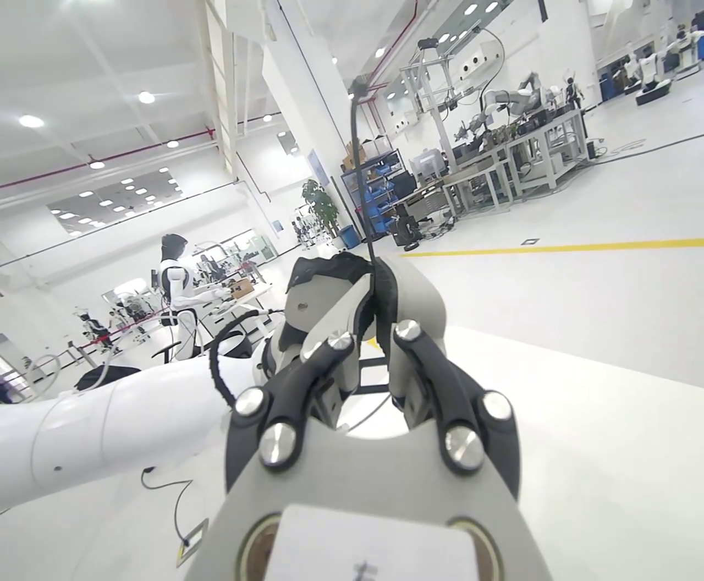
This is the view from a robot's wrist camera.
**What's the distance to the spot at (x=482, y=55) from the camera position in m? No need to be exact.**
4.5

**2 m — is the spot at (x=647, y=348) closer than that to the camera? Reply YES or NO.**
YES

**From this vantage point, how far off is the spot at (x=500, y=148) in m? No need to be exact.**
3.3

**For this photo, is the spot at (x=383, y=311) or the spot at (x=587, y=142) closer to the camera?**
spot at (x=383, y=311)

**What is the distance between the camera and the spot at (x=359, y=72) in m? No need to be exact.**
5.5

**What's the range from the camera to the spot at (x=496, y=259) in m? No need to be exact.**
2.3

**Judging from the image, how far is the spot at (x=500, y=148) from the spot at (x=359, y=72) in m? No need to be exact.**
4.1

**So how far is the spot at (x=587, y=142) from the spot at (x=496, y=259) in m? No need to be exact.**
2.7

